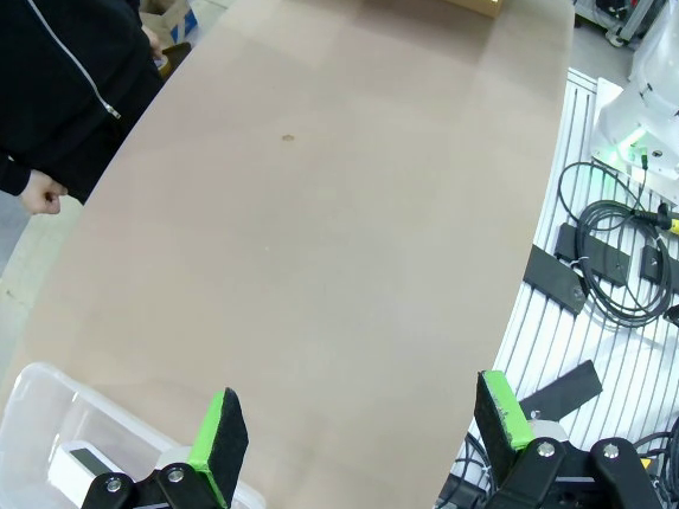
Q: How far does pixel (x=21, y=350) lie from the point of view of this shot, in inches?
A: 19.1 in.
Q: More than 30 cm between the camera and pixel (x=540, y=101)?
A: Yes.
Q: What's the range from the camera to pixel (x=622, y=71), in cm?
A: 175.7 cm.
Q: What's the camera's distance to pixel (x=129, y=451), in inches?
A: 17.8 in.
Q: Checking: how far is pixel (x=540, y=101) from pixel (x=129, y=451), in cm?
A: 76.9 cm.
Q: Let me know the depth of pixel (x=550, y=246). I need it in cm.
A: 66.9 cm.
